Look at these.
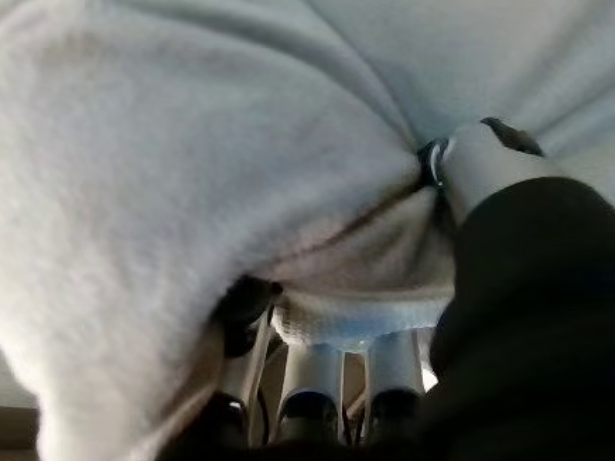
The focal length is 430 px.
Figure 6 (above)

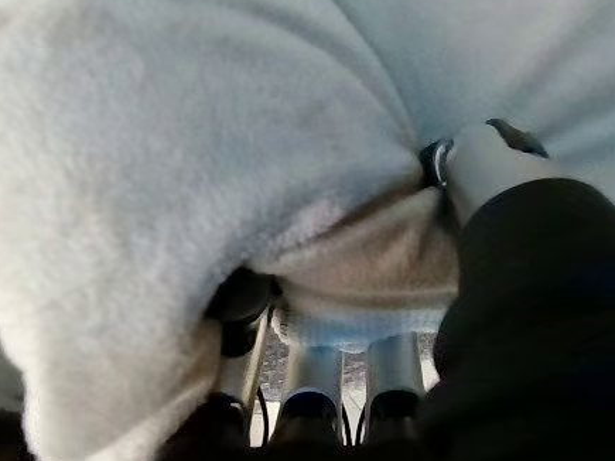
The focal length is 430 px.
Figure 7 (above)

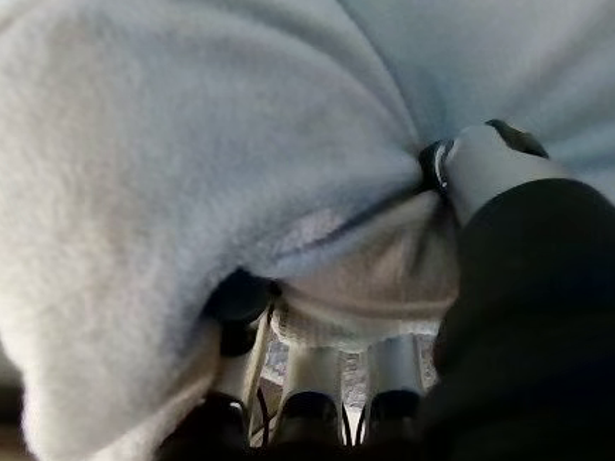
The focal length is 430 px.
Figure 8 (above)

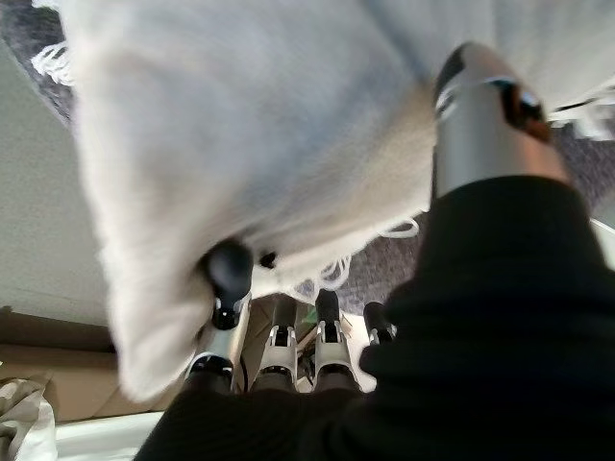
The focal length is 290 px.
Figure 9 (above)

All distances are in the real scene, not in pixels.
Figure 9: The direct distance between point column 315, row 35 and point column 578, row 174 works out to 17.5 inches.
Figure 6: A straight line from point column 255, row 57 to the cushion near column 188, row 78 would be 0.6 inches long.
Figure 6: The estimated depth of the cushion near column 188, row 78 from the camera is 3.4 inches.
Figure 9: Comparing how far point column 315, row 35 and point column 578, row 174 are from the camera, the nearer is point column 315, row 35.
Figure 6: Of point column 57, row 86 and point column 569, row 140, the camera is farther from point column 569, row 140.
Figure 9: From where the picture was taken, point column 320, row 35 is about 4.0 inches away.
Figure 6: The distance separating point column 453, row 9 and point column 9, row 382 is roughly 45.1 inches.
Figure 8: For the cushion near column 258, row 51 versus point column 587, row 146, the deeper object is point column 587, row 146.
